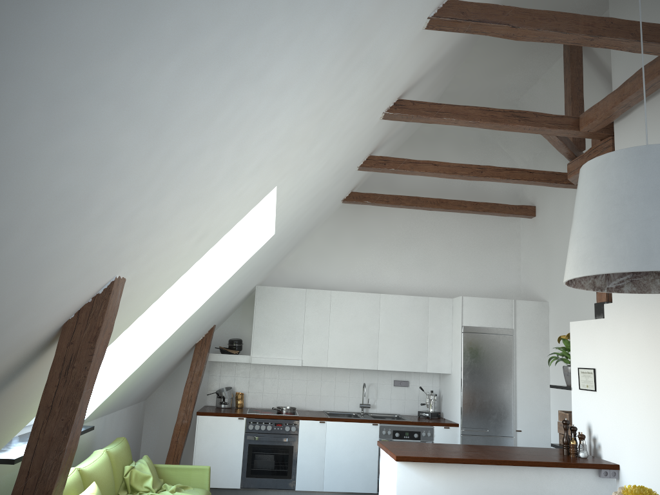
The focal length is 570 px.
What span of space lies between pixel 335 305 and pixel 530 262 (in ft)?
8.65

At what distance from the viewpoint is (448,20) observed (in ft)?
10.6

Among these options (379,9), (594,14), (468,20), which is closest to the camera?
(379,9)

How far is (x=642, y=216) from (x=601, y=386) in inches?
112

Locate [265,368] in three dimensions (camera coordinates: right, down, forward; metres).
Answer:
(-0.80, 1.50, 7.07)

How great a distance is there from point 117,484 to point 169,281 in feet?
6.60

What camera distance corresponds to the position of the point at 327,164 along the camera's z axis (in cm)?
433

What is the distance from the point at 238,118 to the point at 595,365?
3817 millimetres

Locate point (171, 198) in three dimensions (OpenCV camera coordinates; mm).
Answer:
(-601, -187, 2162)

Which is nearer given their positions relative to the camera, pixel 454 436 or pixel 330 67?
pixel 330 67

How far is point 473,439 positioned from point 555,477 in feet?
7.42

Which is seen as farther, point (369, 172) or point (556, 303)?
point (369, 172)

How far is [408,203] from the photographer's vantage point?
7184mm

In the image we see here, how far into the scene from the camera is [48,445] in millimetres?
2203

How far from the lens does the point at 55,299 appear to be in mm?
2018

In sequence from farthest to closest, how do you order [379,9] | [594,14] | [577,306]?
[577,306]
[594,14]
[379,9]

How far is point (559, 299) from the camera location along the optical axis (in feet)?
21.5

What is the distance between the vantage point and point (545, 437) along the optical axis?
6.53m

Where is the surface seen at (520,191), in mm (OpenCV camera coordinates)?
(2616, -766, 7852)

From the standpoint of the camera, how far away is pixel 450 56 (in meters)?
5.06

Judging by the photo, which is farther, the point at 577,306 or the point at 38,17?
the point at 577,306

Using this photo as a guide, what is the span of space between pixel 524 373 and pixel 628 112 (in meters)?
3.35

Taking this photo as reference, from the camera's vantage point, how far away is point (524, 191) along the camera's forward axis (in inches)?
304
